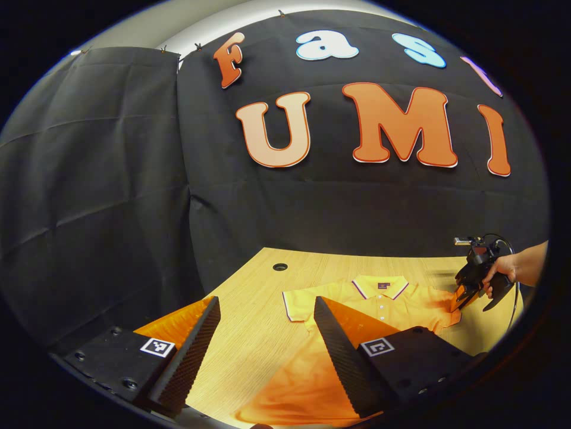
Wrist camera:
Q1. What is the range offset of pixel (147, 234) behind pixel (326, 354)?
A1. Approx. 295 millimetres.

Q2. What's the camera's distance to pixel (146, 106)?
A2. Approx. 536 millimetres.

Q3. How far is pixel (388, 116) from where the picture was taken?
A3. Approx. 472 millimetres.

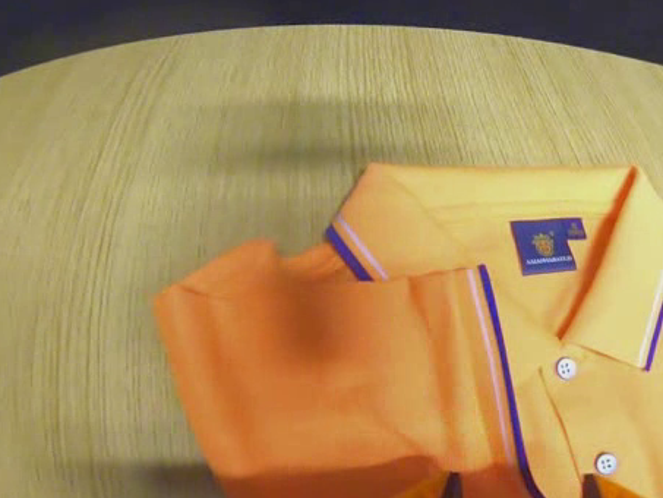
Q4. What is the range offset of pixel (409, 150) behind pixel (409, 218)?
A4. Approx. 42 millimetres.

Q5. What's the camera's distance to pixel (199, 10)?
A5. Approx. 278 millimetres.

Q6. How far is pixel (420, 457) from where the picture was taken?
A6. Approx. 148 millimetres.

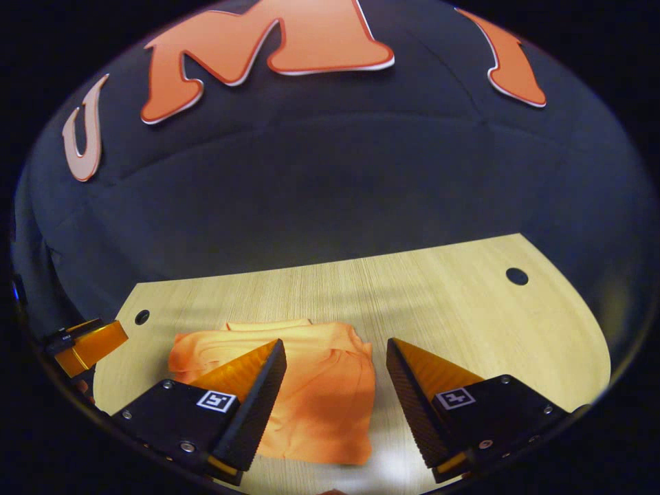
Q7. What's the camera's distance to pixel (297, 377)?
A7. Approx. 230 millimetres.

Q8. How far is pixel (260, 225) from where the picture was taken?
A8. Approx. 359 millimetres.

